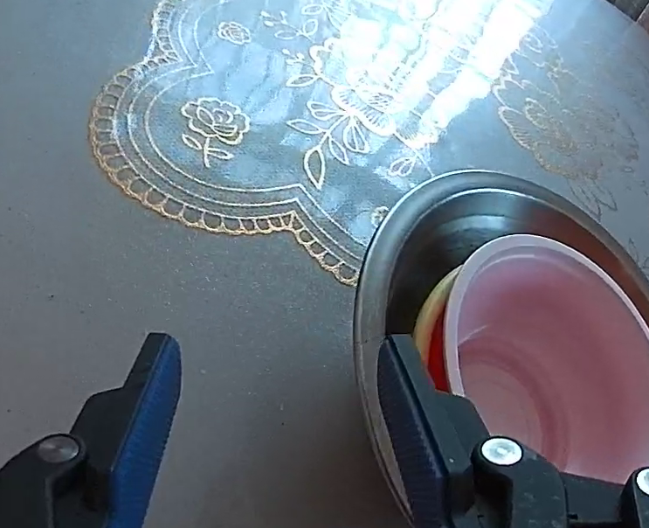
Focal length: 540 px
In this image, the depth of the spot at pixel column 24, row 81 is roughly 20 cm.
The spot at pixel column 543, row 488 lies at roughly 7 cm from the camera.
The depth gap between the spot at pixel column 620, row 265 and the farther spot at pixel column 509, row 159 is 10 cm.
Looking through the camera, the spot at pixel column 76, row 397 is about 15 cm away.
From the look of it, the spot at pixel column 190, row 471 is 16 cm from the camera.
